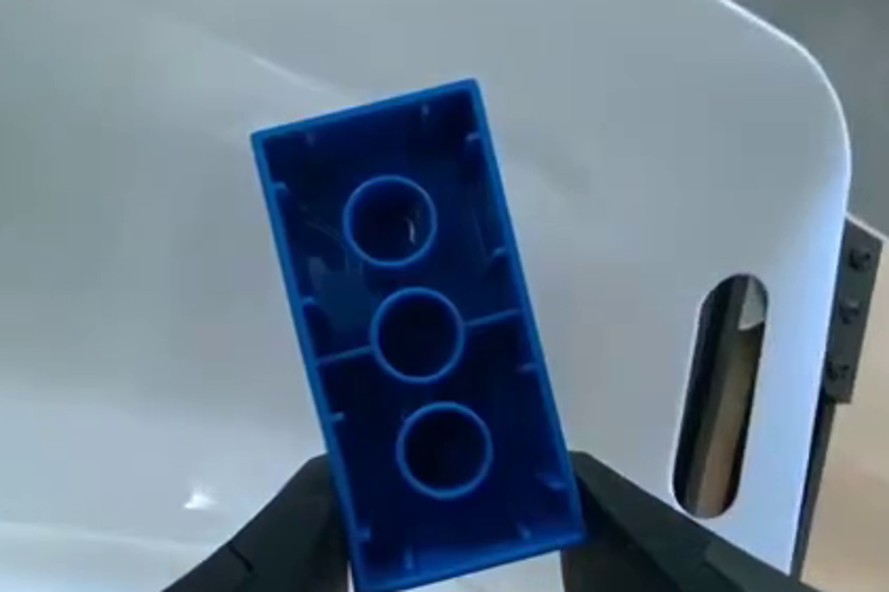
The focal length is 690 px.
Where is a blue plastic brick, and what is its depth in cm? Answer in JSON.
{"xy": [378, 173], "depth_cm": 8.9}
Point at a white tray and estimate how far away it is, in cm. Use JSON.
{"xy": [7, 416], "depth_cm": 15.8}
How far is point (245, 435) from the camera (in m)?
0.18
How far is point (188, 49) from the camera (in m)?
0.17
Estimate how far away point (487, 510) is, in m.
0.09
